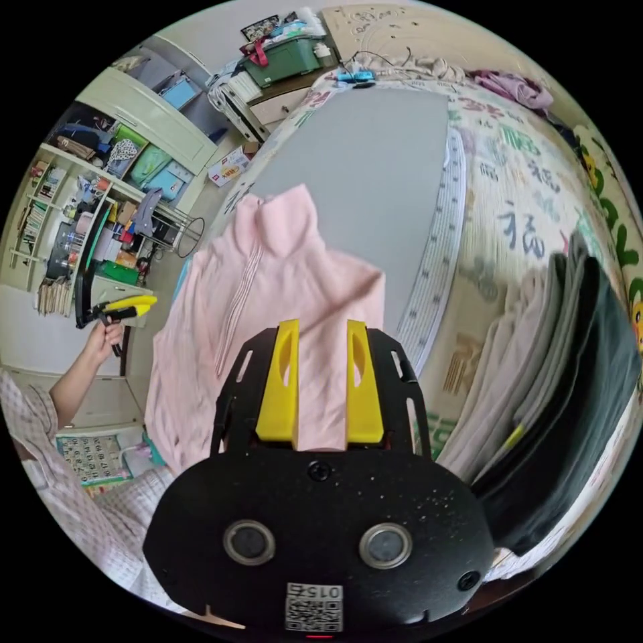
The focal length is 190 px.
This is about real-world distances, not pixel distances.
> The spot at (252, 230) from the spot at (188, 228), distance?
about 146.9 cm
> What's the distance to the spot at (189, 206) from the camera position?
about 124.3 cm
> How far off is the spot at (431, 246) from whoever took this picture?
about 22.4 cm
